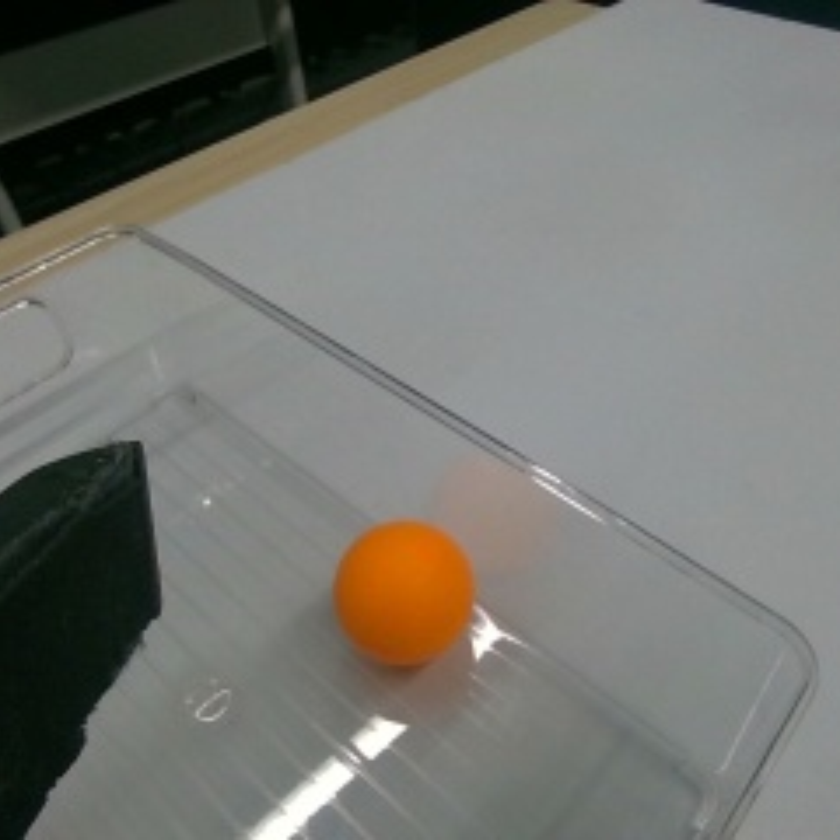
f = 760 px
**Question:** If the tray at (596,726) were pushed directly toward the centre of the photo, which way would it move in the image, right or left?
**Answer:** left

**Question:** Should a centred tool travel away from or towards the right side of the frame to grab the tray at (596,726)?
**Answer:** towards

